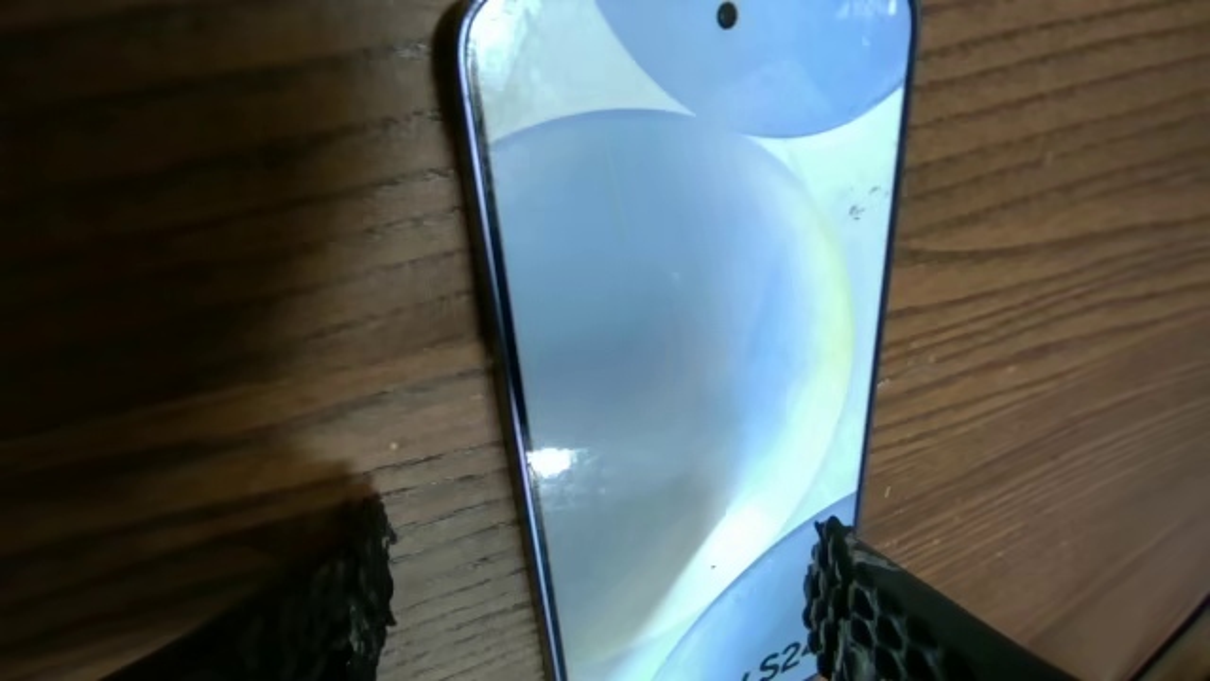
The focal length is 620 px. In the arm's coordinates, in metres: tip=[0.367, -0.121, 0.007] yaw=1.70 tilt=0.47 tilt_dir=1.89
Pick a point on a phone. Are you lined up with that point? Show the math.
Phone: at (683, 123)
Spot straight below the gripper: (572, 518)
Error right in the picture ≈ 0.017 m
Error up in the picture ≈ 0.063 m
Picture right, in the arm's axes = (cos(yaw), sin(yaw)) = (cos(1.70), sin(1.70)) = (-0.129, 0.992)
Picture up, in the arm's axes = (-sin(yaw), cos(yaw)) = (-0.992, -0.129)
Move = error right * picture right + error up * picture up = 0.017 * (-0.129, 0.992) + 0.063 * (-0.992, -0.129) = (-0.065, 0.009) m
Goal = tip + move = (0.367, -0.121) + (-0.065, 0.009) = (0.302, -0.112) m
Distance to move = sqrt((-0.065)^2 + 0.009^2) = 0.066 m
Lined up (within 0.02 m)? 0.066 >= 0.02, so no
